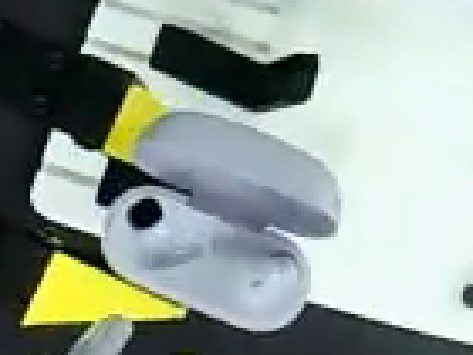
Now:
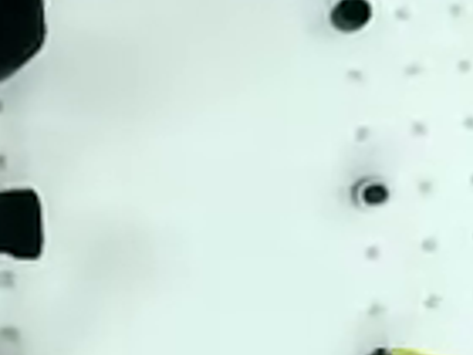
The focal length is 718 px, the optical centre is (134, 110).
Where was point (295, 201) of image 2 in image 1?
[455, 151]
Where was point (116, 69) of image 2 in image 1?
[366, 18]
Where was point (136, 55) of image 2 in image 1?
[380, 16]
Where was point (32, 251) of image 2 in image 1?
[297, 98]
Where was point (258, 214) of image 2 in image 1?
[428, 152]
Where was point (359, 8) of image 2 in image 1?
out of view
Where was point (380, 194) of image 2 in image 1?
out of view
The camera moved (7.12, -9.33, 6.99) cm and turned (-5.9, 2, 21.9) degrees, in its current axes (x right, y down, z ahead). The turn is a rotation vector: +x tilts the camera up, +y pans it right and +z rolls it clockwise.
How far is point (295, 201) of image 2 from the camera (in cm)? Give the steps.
In image 1: (455, 151)
Lens distortion: too large to triangulate
Depth ≈ 22.9 cm
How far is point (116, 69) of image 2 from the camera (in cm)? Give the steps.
In image 1: (366, 18)
Lens distortion: too large to triangulate
Depth ≈ 23.9 cm
